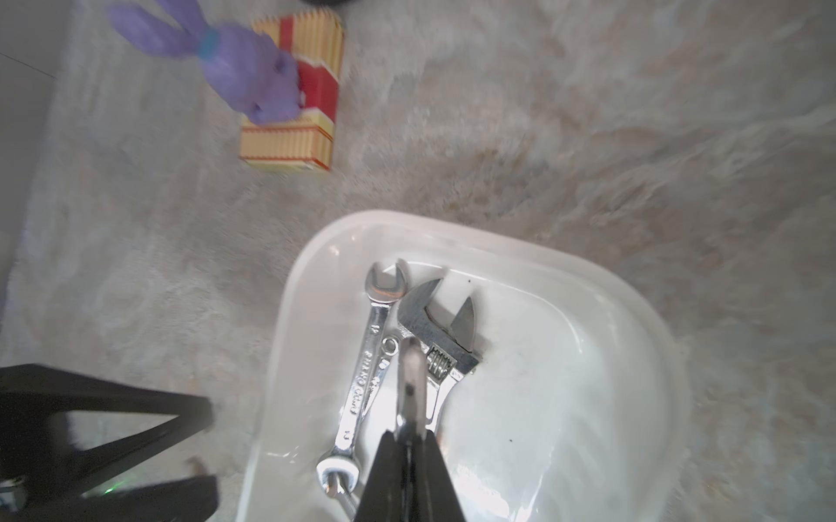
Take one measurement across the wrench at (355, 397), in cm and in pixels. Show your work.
Real span: about 14.7 cm
Opposite edges: (331, 496), (384, 287)
Span in the image = sqrt((384 - 331)^2 + (496 - 287)^2) = 216 px
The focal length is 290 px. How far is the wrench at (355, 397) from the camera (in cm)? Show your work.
Distance = focal length * real span / span in the image = 290 * 14.7 / 216 = 19.7 cm
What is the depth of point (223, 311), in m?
0.255
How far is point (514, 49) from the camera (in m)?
0.170
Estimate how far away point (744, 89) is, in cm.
13.7
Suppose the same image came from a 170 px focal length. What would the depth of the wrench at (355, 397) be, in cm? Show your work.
Distance = focal length * real span / span in the image = 170 * 14.7 / 216 = 11.6 cm
